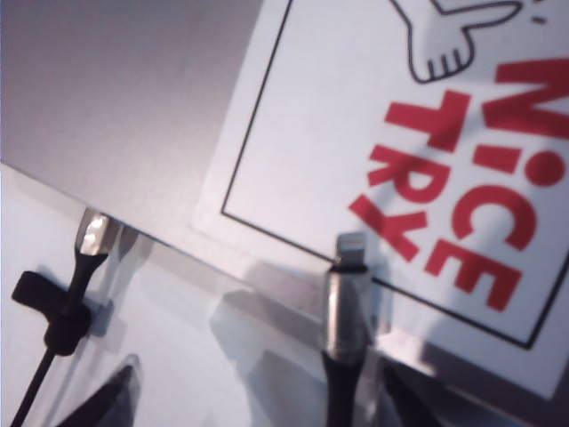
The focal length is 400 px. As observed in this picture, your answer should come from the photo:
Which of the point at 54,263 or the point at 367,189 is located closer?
the point at 367,189

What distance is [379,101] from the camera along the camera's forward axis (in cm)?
9.1

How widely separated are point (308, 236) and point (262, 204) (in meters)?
0.01

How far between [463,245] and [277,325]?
2.43 inches

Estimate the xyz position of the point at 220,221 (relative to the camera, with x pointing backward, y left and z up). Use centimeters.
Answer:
(-10.7, 1.9, -0.2)

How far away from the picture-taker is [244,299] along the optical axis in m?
0.13

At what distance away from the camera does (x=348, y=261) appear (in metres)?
0.08

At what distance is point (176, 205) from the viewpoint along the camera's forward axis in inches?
4.52

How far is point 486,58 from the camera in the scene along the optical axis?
82 millimetres

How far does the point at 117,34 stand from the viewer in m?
0.13

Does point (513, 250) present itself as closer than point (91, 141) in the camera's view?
Yes

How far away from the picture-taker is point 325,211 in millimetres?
94

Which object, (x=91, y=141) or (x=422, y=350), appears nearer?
(x=422, y=350)

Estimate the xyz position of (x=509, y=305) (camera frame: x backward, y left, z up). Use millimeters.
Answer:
(-77, -41, -17)

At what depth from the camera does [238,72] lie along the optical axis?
109mm

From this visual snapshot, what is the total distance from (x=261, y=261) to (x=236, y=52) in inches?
2.23

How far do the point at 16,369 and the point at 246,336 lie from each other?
11.9cm
